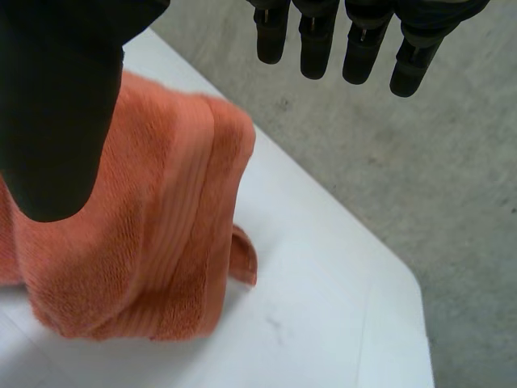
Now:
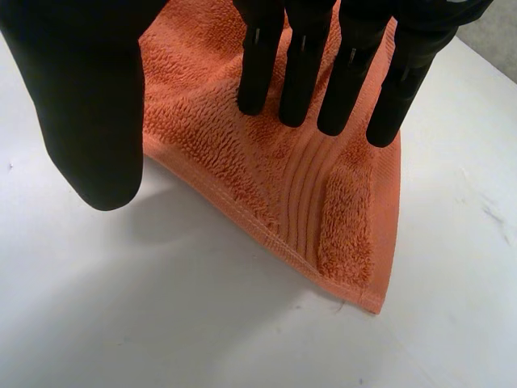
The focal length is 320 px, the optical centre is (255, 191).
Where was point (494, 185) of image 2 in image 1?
[277, 289]
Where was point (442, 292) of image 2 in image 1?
out of view
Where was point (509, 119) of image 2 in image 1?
[298, 215]
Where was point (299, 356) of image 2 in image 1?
out of view
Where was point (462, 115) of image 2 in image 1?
[260, 222]
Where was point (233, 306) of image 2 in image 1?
out of view
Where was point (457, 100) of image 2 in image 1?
[258, 207]
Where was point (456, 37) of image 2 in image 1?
[267, 135]
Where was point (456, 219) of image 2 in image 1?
[242, 336]
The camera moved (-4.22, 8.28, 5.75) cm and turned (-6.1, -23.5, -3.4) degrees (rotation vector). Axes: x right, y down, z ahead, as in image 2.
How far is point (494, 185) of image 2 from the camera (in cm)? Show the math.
Match in image 1: (277, 289)
Lens distortion: small
Corrected for the turn = (277, 289) rotated by (6.1, 23.5, 3.4) degrees = (413, 267)
Parallax in y = 267 - 185 = 82 px
Pixels from centre = 267 - 191 = 76 px
Depth = (focal length * move down - pixels from centre * move ahead) / parallax = (320 * 8.28 - 76 * 5.75) / 82 = (2649.6 - 437) / 82 = 2212.6 / 82 = 27.0 cm
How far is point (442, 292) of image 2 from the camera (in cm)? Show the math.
Match in image 1: out of view, so can't triangulate
Depth by eye: about 18.2 cm
